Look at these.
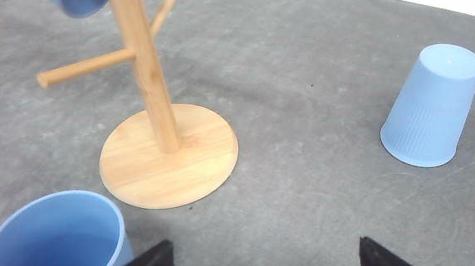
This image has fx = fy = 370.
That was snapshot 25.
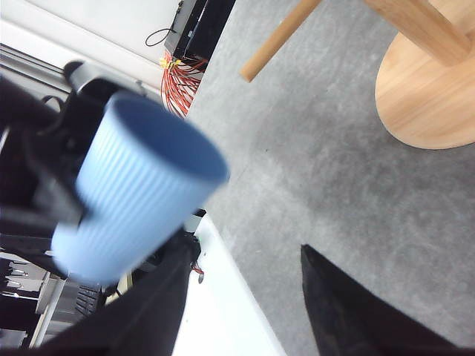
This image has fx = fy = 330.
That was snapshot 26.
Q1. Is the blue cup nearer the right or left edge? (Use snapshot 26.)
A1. Left

